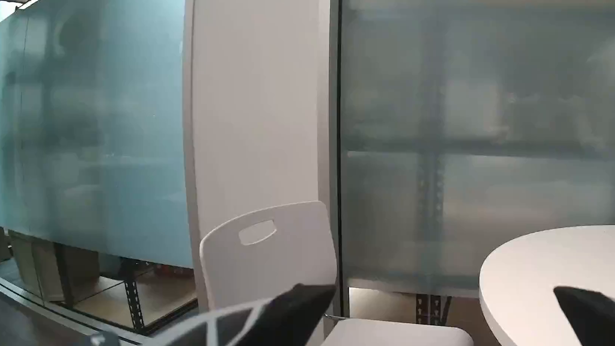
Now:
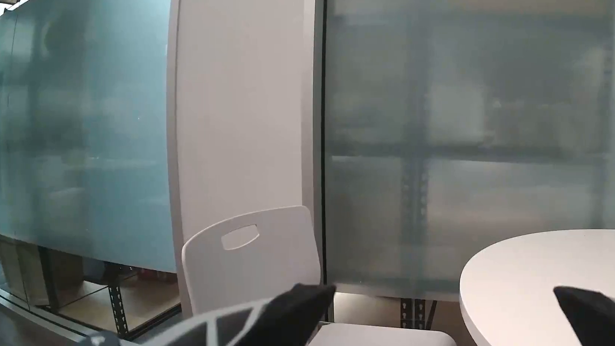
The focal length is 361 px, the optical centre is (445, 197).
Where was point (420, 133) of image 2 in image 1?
[436, 129]
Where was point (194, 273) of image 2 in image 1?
[210, 268]
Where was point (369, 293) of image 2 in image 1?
[385, 289]
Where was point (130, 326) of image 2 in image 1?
[146, 321]
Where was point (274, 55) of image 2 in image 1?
[289, 51]
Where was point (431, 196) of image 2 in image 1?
[446, 192]
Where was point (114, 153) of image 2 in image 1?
[130, 150]
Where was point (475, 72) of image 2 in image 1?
[491, 66]
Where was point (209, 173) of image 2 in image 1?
[225, 170]
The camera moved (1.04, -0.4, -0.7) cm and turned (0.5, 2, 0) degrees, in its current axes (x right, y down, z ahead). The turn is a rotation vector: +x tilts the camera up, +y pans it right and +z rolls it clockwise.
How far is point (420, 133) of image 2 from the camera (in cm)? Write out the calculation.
In image 1: (436, 129)
Lens distortion: small
Corrected for the turn = (436, 129) rotated by (-0.5, -2, 0) degrees = (423, 132)
Shift in x = 423 − 420 = 3 px, too small to triangulate
Estimated depth ≈ 113.3 cm
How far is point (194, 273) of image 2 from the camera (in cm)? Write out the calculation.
In image 1: (210, 268)
Lens distortion: too large to triangulate
Estimated depth ≈ 57.9 cm
